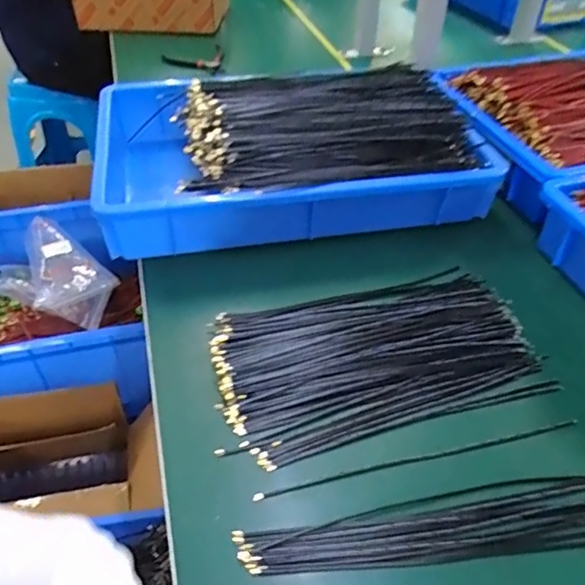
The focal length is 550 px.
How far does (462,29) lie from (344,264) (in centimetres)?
83.6

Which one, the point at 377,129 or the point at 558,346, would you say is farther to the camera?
the point at 377,129

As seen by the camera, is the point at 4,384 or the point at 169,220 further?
the point at 4,384

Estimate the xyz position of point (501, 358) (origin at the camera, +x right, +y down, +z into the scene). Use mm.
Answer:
(187, 59, 490)

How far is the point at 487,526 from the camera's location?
15.11 inches

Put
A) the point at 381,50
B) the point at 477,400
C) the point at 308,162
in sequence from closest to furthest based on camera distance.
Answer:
the point at 477,400 → the point at 308,162 → the point at 381,50

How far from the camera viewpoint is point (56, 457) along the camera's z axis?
1024 mm

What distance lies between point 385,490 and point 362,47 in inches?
33.86

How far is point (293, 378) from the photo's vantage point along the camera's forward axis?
462 millimetres

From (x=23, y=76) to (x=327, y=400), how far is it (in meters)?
1.584

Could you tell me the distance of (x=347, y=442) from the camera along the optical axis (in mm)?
431

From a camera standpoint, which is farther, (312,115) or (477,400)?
(312,115)

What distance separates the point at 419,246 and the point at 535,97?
244 mm

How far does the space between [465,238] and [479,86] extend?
0.228 meters

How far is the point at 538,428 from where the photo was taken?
44.6 centimetres

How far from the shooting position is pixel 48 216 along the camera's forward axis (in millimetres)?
1157

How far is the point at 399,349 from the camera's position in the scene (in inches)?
18.88

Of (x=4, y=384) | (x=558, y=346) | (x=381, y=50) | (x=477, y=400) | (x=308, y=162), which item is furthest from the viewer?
(x=381, y=50)

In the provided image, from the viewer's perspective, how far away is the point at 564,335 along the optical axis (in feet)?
1.713

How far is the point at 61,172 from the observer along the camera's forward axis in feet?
4.914

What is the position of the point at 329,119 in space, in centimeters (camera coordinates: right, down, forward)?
(4.1, -19.2, 61.0)

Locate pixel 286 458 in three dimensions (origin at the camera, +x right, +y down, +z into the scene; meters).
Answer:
(-0.004, 0.128, 0.422)

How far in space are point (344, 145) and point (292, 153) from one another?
2.27 inches
